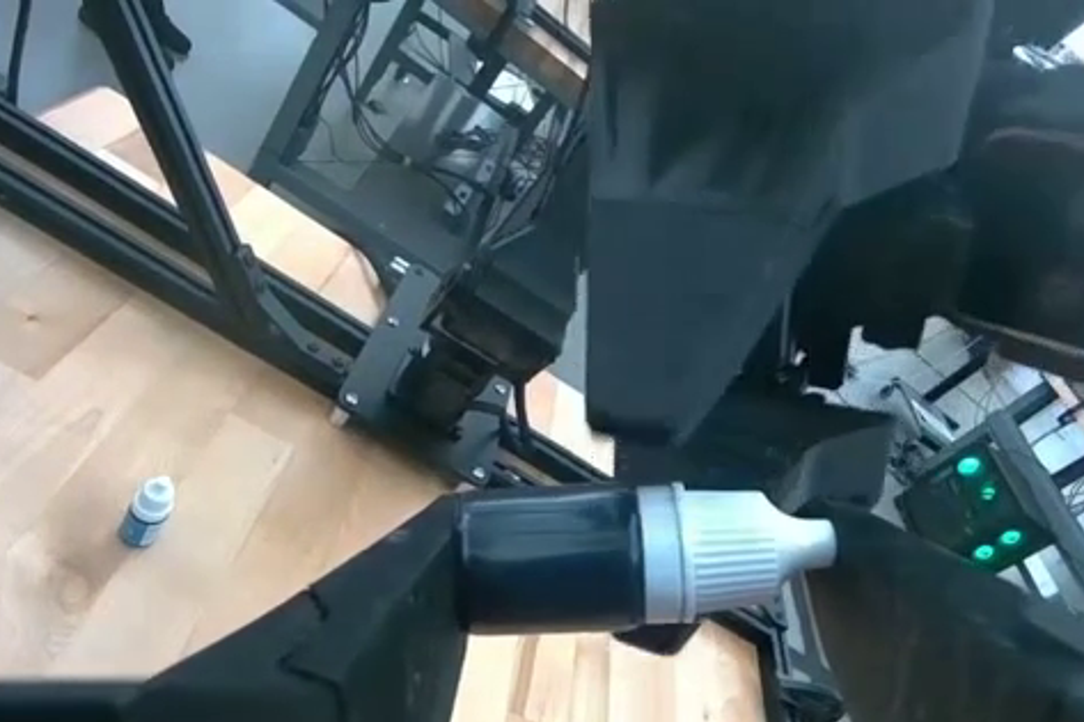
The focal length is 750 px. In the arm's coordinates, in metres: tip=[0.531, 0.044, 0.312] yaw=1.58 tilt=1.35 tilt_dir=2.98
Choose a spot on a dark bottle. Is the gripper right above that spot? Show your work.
Dark bottle: pixel (551, 558)
Going straight down, the gripper lands: below the image
Offset right in the image: about -0.014 m
Offset up in the image: about -0.012 m (measured in the arm's xy plane; from this camera angle, the point appears above the landing spot)
Image right, in the arm's axes = (cos(yaw), sin(yaw)) = (cos(1.58), sin(1.58)) = (-0.009, 1.000)
Image up, in the arm's axes = (-sin(yaw), cos(yaw)) = (-1.000, -0.009)
Move = offset right * image right + offset up * image up = -0.014 * (-0.009, 1.000) + (-0.012) * (-1.000, -0.009) = (0.012, -0.014) m
Goal = tip + move = (0.531, 0.044) + (0.012, -0.014) = (0.543, 0.030) m
Distance to move = sqrt(0.012^2 + (-0.014)^2) = 0.018 m
Lined up (within 0.02 m)? 0.018 < 0.02, so yes
